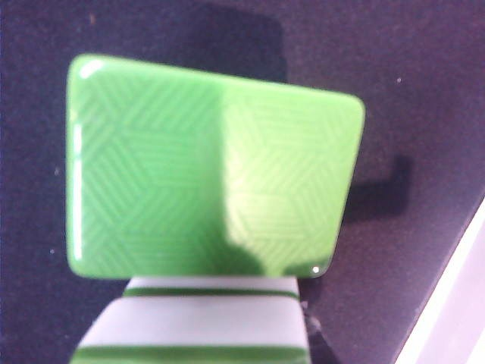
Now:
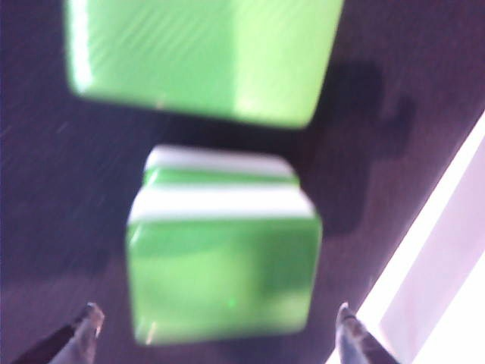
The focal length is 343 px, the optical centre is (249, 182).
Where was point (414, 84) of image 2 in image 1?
[417, 179]
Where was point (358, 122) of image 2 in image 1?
[362, 220]
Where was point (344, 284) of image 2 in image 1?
out of view
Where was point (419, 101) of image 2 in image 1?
[422, 194]
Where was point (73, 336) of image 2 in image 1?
on the gripper
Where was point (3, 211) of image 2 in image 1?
out of view
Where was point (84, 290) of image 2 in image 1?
out of view
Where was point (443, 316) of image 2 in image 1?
out of view
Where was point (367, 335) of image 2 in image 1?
on the gripper
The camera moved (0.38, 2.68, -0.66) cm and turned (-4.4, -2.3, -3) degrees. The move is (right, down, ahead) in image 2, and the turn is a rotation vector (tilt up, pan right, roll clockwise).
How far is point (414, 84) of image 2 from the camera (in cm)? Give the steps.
Match in image 1: (417, 179)
Lens distortion: small
Without the rotation = (417, 179) rotated by (4.4, 2.3, 3) degrees = (436, 162)
Parallax in y = 162 - 84 = 78 px
Pixels from centre = 162 - 182 = -20 px
Depth = (focal length · move down - pixels from centre · move ahead) / parallax = (343 · 2.68 - (-20) · (-0.66)) / 78 = (919.24 - 13.2) / 78 = 906.04 / 78 = 11.6 cm
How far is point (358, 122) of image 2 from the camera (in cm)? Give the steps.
Match in image 1: (362, 220)
Lens distortion: small
Without the rotation = (362, 220) rotated by (4.4, 2.3, 3) degrees = (375, 200)
Parallax in y = 200 - 122 = 78 px
Pixels from centre = 200 - 182 = 18 px
Depth = (focal length · move down - pixels from centre · move ahead) / parallax = (343 · 2.68 - 18 · (-0.66)) / 78 = (919.24 - (-11.88)) / 78 = 931.12 / 78 = 11.9 cm
